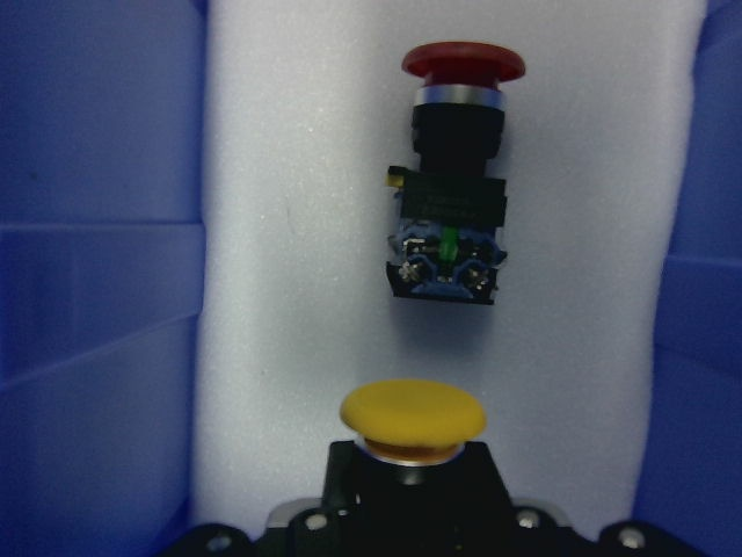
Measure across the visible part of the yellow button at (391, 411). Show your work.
True span ≈ 3.8 cm
Edges: (341, 409), (484, 417)
Apparent span = √((484 − 341)² + (417 − 409)²) = 143 px
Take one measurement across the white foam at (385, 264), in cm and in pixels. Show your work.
True span ≈ 16.6 cm
Edges: (208, 258), (658, 274)
Apparent span = √((658 − 208)² + (274 − 258)²) = 450 px
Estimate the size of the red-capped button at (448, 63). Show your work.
True span ≈ 3.7 cm
Edges: (402, 61), (524, 67)
Apparent span = √((524 − 402)² + (67 − 61)²) = 122 px
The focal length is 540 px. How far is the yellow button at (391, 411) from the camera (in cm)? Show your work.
Depth = focal length × true span / apparent span = 540 × 3.8 / 143 = 14.3 cm
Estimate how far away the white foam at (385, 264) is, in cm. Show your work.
Depth = focal length × true span / apparent span = 540 × 16.6 / 450 = 19.9 cm
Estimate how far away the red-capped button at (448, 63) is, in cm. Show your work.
Depth = focal length × true span / apparent span = 540 × 3.7 / 122 = 16.4 cm
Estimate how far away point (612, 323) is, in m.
0.200
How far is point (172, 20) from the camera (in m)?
0.163
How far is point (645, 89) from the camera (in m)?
0.191
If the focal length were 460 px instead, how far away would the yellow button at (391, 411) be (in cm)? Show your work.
Depth = focal length × true span / apparent span = 460 × 3.8 / 143 = 12.2 cm
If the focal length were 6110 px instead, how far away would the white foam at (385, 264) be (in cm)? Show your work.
Depth = focal length × true span / apparent span = 6110 × 16.6 / 450 = 225.4 cm
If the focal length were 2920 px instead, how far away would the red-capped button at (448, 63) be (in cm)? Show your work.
Depth = focal length × true span / apparent span = 2920 × 3.7 / 122 = 88.6 cm
